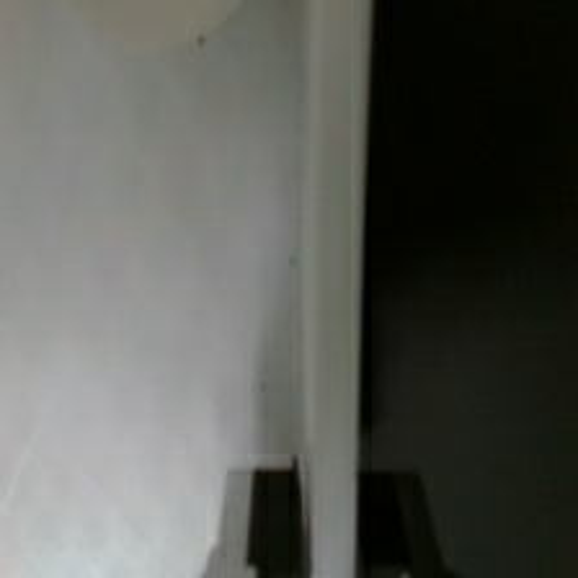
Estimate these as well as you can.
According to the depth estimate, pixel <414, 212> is 8.6 cm from the camera.
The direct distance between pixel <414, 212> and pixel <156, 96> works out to 5.2 cm.
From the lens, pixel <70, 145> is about 6.7 cm away.
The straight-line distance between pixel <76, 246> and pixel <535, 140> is 8.9 cm.
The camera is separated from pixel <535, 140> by 8.4 cm.
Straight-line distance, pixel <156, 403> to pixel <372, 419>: 4.4 cm.
